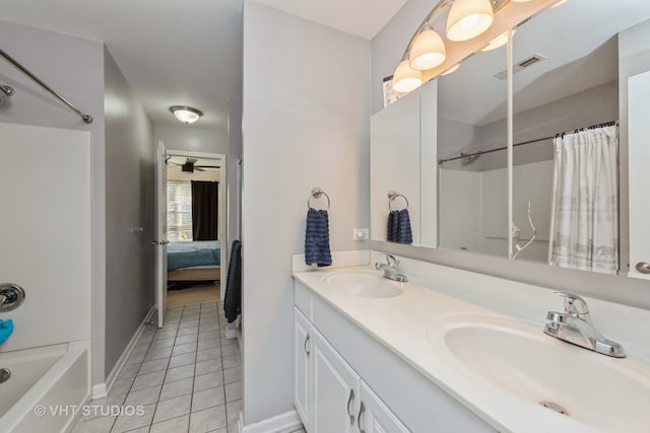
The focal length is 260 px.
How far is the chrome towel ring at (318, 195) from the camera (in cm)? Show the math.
Edges: (313, 187), (328, 210)
True size ≈ 17.1 cm
Size in pixels = √((328 - 313)² + (210 - 187)²) = 27 px
Distance = focal length × true size / size in pixels = 260 × 17.1 / 27 = 164.7 cm
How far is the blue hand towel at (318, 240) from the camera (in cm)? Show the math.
Edges: (314, 208), (319, 266)
True size ≈ 34.5 cm
Size in pixels = √((319 - 314)² + (266 - 208)²) = 58 px
Distance = focal length × true size / size in pixels = 260 × 34.5 / 58 = 154.7 cm
